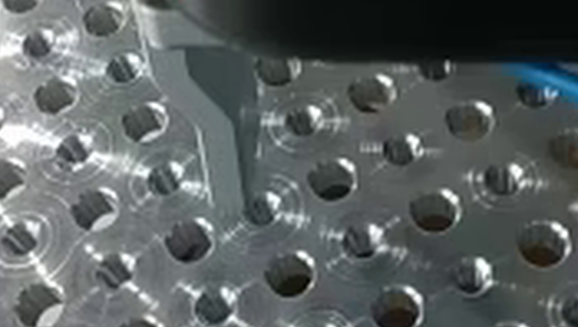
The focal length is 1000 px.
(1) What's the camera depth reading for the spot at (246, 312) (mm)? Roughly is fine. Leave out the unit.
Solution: 177
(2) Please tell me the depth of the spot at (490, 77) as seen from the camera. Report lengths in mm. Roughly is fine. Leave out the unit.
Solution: 193
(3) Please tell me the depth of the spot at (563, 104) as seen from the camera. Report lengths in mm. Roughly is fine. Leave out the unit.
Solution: 188
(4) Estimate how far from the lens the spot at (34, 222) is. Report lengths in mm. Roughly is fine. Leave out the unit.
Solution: 193
